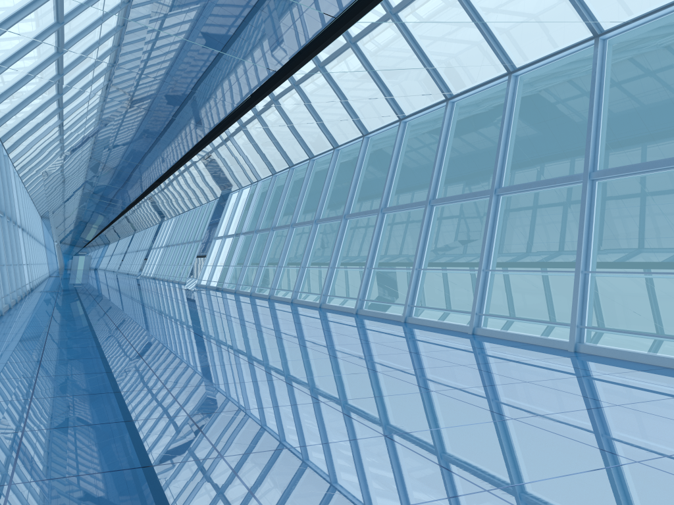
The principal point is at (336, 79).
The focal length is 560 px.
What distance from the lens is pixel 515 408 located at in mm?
4099

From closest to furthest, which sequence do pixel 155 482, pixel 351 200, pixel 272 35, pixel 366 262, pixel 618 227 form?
pixel 155 482, pixel 272 35, pixel 366 262, pixel 351 200, pixel 618 227

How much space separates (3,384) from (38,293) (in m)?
16.8

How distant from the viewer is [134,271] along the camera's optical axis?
2041 inches

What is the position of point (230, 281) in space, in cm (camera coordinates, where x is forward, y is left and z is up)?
(3750, 715, -1361)

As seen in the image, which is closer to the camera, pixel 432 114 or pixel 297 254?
pixel 297 254

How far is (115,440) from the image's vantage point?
3.28 m

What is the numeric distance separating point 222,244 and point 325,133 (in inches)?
469

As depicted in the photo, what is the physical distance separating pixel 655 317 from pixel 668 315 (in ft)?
4.44

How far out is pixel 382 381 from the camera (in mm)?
5019

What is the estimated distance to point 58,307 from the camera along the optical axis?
1318cm

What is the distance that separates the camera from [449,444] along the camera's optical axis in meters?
3.26

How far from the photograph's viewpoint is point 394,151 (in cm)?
1362

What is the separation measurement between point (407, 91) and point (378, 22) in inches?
175

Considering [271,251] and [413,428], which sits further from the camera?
[271,251]

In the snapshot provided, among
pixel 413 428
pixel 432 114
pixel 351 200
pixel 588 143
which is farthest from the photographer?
pixel 432 114

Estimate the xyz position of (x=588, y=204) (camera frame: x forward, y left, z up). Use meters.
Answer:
(7.71, -3.47, -1.73)

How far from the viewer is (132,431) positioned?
11.4 ft

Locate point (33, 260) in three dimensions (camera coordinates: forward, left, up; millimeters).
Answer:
(20438, 11116, -6671)

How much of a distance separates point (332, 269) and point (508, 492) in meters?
12.0

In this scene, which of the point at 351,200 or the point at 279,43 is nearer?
the point at 279,43

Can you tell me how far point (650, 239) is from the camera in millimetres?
50880

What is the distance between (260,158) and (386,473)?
1404 cm
